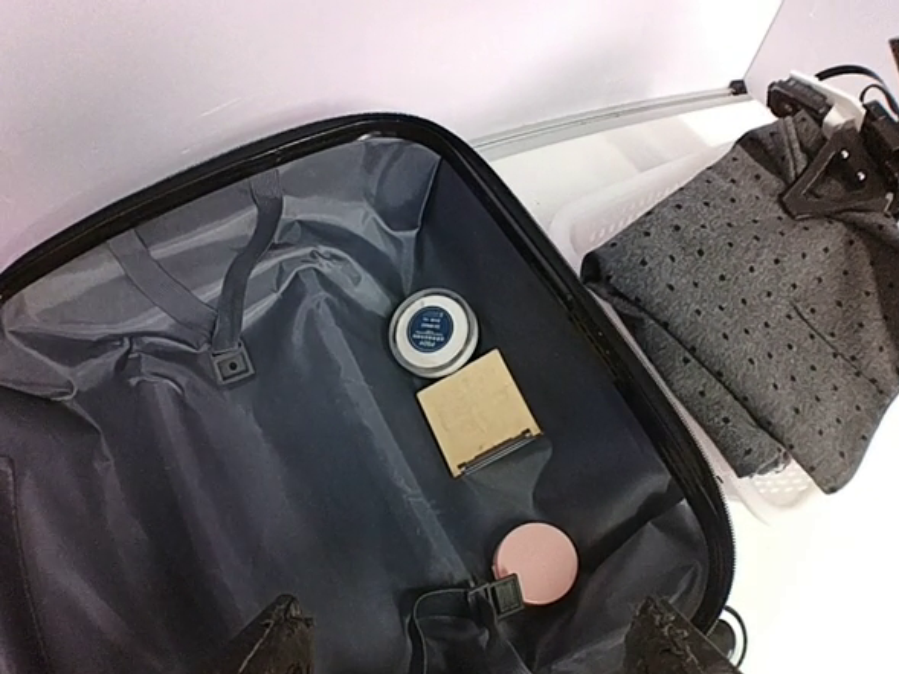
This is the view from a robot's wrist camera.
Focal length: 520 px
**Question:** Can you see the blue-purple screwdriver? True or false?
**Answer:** False.

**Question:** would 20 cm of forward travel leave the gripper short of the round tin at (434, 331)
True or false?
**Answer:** True.

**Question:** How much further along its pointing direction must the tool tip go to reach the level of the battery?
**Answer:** The camera can't see the battery from here.

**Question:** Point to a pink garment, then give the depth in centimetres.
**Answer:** There isn't a pink garment in this view.

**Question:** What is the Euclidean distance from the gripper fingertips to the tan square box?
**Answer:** It's 26.4 cm.

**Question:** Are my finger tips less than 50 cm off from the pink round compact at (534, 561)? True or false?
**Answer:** True.

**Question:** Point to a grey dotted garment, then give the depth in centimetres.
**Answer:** (794, 320), 28.7 cm

